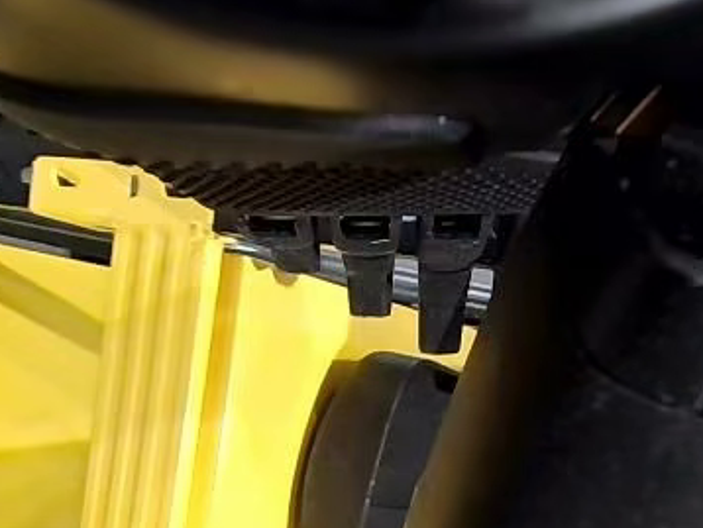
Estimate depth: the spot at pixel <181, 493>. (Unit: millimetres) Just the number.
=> 240
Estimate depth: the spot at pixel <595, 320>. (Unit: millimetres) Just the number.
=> 59
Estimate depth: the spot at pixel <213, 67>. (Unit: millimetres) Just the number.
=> 60
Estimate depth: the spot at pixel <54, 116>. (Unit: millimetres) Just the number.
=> 71
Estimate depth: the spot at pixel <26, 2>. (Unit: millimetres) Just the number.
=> 58
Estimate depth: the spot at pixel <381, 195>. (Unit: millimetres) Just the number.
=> 85
